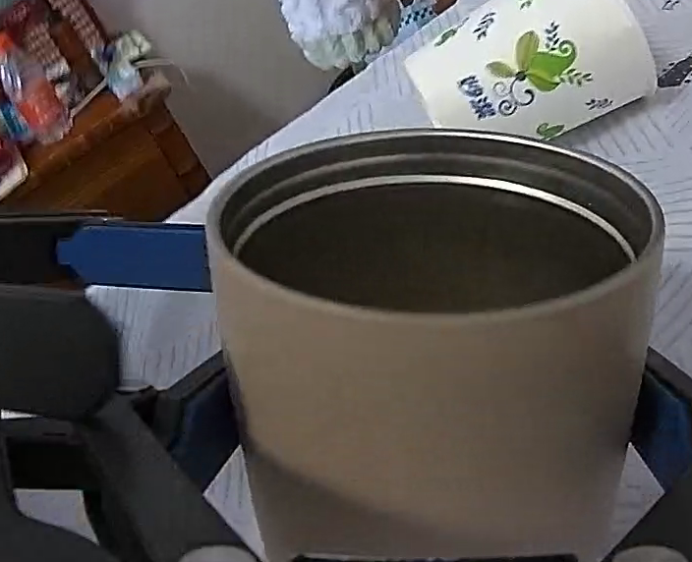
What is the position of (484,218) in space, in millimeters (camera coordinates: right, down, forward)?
(25, -11, 130)

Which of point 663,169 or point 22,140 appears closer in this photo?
point 663,169

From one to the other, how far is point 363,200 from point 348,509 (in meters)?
0.055

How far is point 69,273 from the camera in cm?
20.0

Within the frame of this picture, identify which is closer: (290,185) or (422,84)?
(290,185)

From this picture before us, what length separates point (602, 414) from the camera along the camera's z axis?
95 millimetres

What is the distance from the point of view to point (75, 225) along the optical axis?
200 millimetres

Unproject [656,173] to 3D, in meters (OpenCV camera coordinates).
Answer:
(0.109, -0.036, 0.239)

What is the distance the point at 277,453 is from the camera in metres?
0.103

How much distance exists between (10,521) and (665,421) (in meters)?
0.089

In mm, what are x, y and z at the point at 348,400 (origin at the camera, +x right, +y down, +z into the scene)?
(0, 15, 90)

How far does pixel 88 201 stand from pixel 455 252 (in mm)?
967

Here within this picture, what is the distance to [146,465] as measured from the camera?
8.1 cm

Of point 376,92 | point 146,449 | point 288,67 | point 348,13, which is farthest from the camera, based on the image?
point 288,67

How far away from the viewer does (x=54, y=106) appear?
0.983 m

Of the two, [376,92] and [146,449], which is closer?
[146,449]

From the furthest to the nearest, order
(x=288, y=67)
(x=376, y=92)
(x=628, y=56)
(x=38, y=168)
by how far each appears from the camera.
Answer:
(x=288, y=67)
(x=38, y=168)
(x=376, y=92)
(x=628, y=56)

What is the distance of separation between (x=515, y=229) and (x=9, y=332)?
0.282ft

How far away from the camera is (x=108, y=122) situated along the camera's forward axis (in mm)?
974

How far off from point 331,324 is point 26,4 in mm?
1163

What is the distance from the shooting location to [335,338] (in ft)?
0.281

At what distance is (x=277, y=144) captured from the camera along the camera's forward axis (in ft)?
1.161
